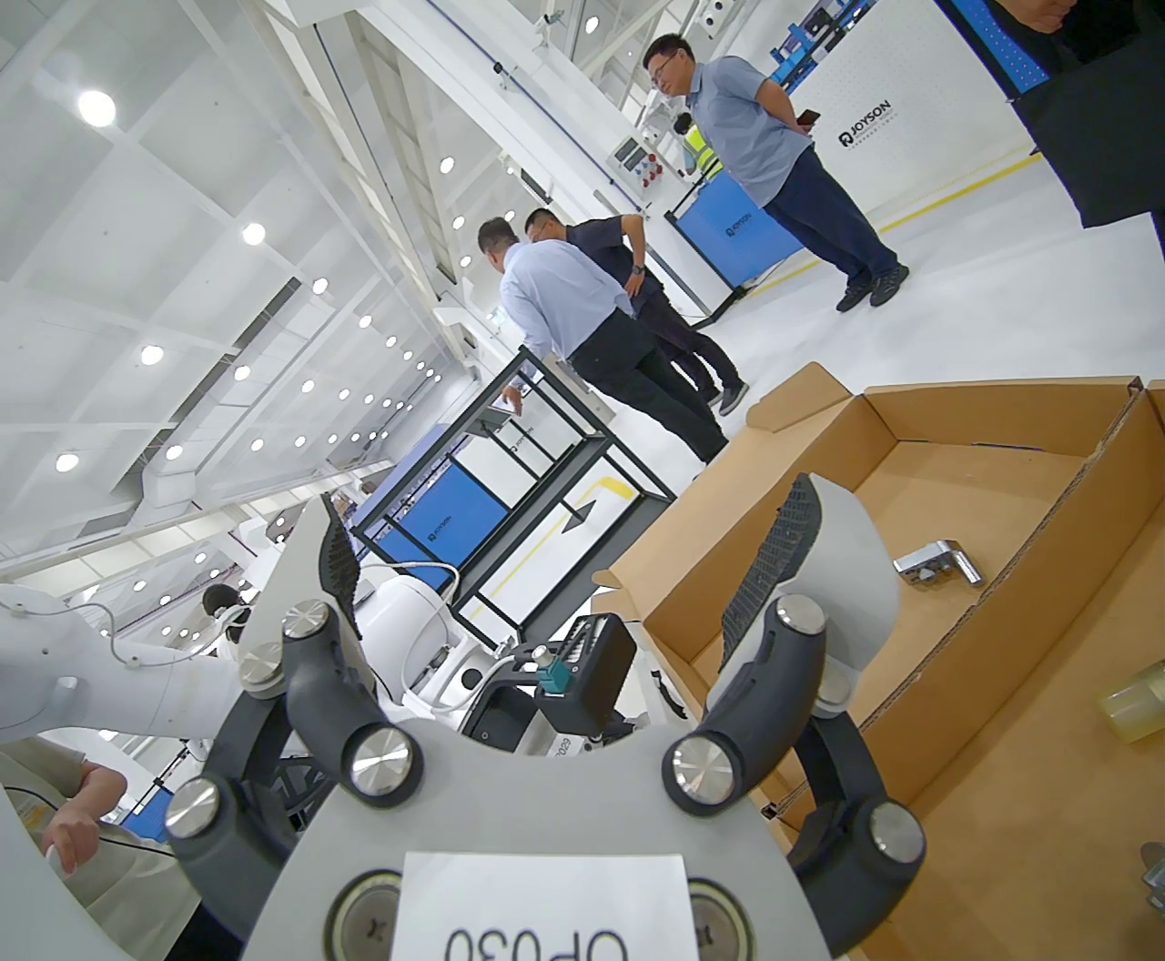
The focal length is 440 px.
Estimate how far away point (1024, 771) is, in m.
0.196
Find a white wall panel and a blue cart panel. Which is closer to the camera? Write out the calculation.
White wall panel: pixel (864, 126), depth ≈ 258.9 cm
Blue cart panel: pixel (738, 227), depth ≈ 385.6 cm
Compare the depths: 258.9 < 385.6
Closer: white wall panel
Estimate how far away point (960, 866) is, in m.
0.190
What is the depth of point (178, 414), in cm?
445.1
